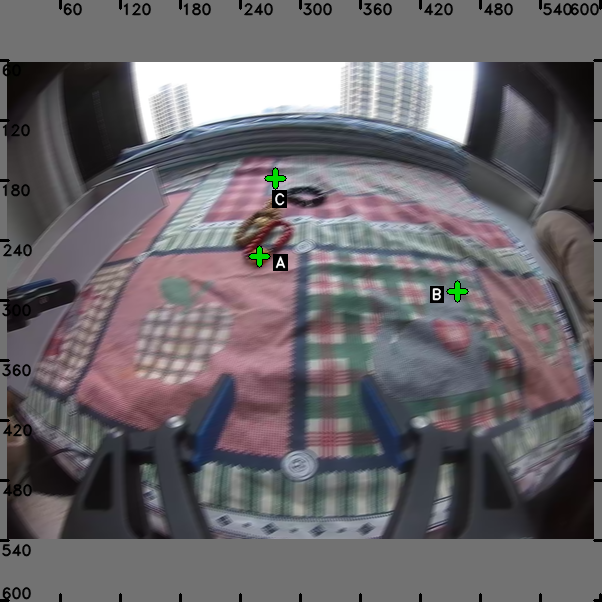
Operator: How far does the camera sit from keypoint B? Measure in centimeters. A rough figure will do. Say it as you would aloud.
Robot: twenty-three centimetres
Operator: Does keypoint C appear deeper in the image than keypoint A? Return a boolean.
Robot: true
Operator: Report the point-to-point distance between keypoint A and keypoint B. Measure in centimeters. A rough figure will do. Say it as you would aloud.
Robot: twenty-five centimetres
